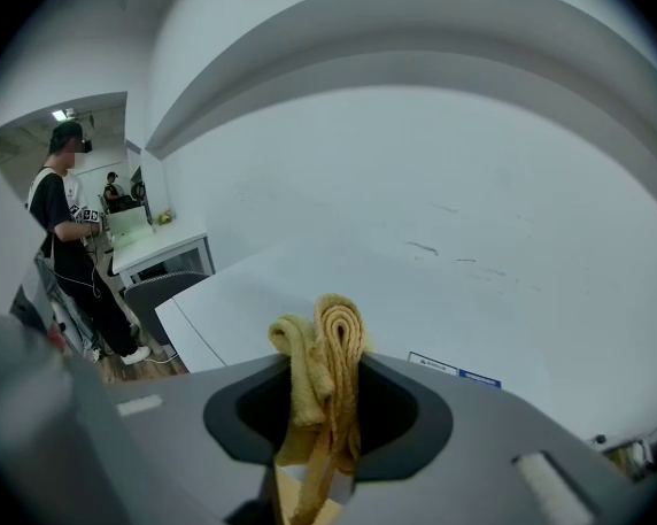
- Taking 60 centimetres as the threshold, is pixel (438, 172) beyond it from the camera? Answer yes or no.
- no
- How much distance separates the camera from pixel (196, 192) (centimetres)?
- 90.4 centimetres
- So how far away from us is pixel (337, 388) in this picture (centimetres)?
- 7.7 centimetres
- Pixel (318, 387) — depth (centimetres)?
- 7.2 centimetres
